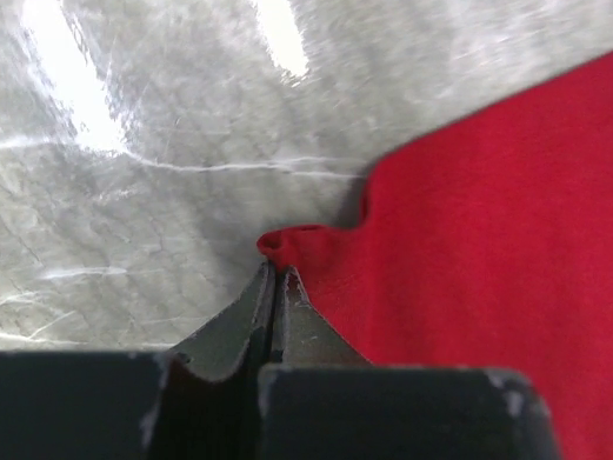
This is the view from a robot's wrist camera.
farther target (pixel (526,326), pixel (85,234)): Pixel (526,326).
pixel (334,74) depth (from camera): 15.0 centimetres.
pixel (101,118) camera range: 14.0 centimetres.
estimated depth of pixel (341,12): 14.4 centimetres.
pixel (250,348) depth: 8.2 centimetres.
pixel (259,284) z-depth: 12.2 centimetres.
